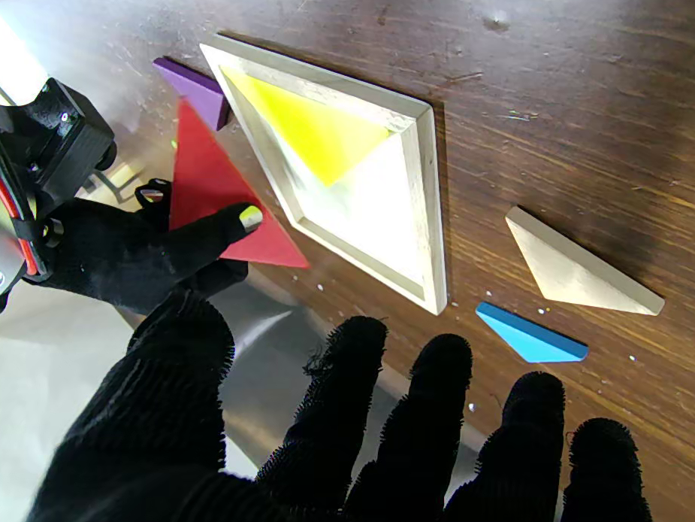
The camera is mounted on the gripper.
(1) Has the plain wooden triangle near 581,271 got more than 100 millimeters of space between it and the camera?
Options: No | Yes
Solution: Yes
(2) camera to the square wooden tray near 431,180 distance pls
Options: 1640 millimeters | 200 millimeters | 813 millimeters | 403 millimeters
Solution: 200 millimeters
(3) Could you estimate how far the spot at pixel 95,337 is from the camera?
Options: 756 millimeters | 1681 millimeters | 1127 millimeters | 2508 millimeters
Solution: 756 millimeters
